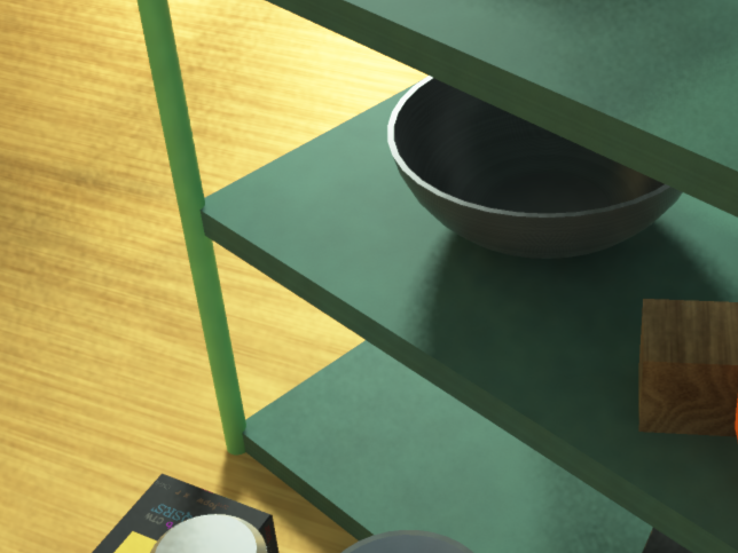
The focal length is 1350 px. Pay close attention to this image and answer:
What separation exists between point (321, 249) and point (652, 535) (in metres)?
0.23

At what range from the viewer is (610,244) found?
627 mm

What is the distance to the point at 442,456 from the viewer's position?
0.79 m

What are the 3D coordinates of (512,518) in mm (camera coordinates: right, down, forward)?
(80, 134, 746)

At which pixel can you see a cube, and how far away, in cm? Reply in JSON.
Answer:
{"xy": [690, 366], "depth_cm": 53.6}

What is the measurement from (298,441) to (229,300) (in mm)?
170

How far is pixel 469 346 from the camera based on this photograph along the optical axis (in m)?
0.61

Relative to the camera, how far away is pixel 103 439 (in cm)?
84.6

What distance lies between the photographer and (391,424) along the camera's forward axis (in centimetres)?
81.2

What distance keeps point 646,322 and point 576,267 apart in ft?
0.33

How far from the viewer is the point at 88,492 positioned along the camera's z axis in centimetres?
81.0

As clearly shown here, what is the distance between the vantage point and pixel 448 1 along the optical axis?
52.3 cm

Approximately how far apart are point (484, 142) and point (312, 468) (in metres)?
0.22

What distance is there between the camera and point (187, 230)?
0.72m

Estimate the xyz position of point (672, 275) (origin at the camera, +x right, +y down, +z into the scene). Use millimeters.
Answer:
(145, -1, 641)
